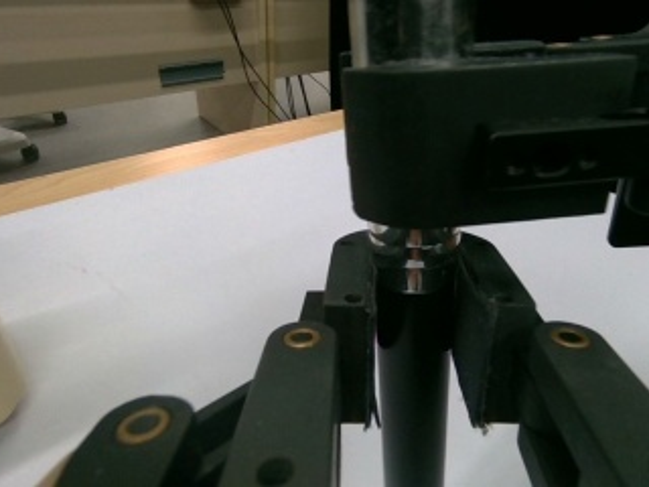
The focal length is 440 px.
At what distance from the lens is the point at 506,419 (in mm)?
79

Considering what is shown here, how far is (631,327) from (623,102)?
27.8 centimetres

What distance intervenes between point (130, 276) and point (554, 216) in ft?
0.95

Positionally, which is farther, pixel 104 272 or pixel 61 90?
pixel 61 90

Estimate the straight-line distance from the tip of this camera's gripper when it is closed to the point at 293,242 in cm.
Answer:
23.3

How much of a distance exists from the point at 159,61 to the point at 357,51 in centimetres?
149.4

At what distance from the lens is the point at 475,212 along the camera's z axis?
0.07 m

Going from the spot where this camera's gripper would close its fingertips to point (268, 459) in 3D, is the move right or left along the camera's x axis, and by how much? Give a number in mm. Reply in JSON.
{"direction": "left", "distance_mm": 27}

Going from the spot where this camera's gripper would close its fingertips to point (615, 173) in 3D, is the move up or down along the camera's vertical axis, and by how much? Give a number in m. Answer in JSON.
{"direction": "up", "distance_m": 0.018}

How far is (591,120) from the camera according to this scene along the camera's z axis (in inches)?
2.41

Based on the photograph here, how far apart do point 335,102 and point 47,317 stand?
1396 mm

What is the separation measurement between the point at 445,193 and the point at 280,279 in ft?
0.81

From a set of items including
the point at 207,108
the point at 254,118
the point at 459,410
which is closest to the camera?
the point at 459,410

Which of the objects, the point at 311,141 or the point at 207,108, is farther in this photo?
the point at 207,108

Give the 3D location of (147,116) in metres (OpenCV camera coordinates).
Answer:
(-0.799, -0.576, 2.075)

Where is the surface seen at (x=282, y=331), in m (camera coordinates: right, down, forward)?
(-0.007, 0.015, 0.075)

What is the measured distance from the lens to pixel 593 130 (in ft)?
0.19

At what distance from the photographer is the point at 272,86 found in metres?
1.64

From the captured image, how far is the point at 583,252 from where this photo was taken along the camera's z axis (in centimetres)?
34.2

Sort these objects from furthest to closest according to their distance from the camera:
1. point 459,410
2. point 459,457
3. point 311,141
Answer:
point 311,141 > point 459,410 > point 459,457

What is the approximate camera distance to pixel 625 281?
313 millimetres

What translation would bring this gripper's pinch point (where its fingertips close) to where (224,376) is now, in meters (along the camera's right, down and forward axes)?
(-0.073, 0.064, 0.129)

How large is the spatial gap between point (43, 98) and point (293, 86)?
2.932ft

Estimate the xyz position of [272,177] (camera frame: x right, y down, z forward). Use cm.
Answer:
(-4.7, -6.2, 42.0)

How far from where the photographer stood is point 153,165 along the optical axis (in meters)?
0.47

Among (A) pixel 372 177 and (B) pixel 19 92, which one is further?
(B) pixel 19 92

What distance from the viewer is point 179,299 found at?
0.29 meters
